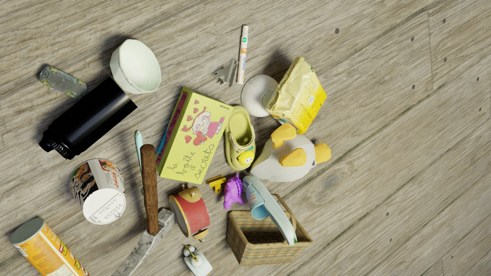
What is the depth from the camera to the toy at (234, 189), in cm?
100.0
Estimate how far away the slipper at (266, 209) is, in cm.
96.4
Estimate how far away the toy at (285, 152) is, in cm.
100.9
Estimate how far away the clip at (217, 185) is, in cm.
100.0
